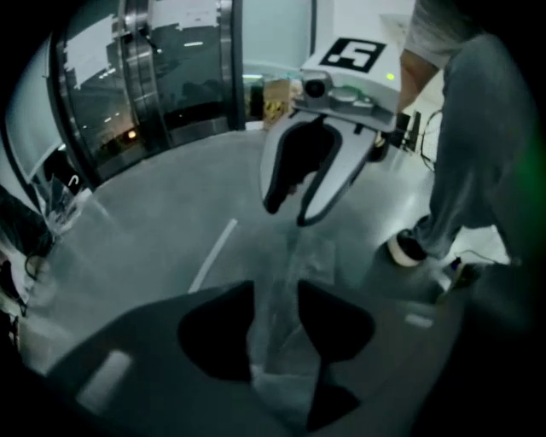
Query: Compute the depth of the surface at (x=270, y=252) in camera coordinates.
Result: 288 mm
Query: Could you check which is nearer to the camera, the surface at (x=329, y=122) or the surface at (x=198, y=130)?
Result: the surface at (x=329, y=122)
Query: What is the distance between the surface at (x=329, y=122) and the surface at (x=198, y=130), measured point to point?
Result: 1381 mm
Query: Report the point-to-point distance between the surface at (x=217, y=201) and the surface at (x=205, y=230).
Result: 123 mm
